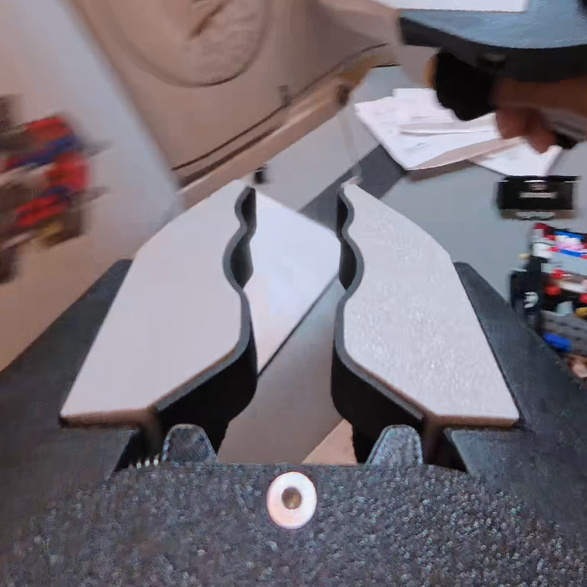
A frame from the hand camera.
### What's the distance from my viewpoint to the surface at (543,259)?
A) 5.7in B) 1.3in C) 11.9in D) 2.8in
C

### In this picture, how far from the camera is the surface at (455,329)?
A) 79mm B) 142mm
A

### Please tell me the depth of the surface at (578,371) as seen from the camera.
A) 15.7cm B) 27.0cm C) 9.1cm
B

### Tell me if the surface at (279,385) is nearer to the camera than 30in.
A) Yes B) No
A

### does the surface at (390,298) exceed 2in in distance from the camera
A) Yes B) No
A

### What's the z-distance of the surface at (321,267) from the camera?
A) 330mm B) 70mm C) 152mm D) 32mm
A

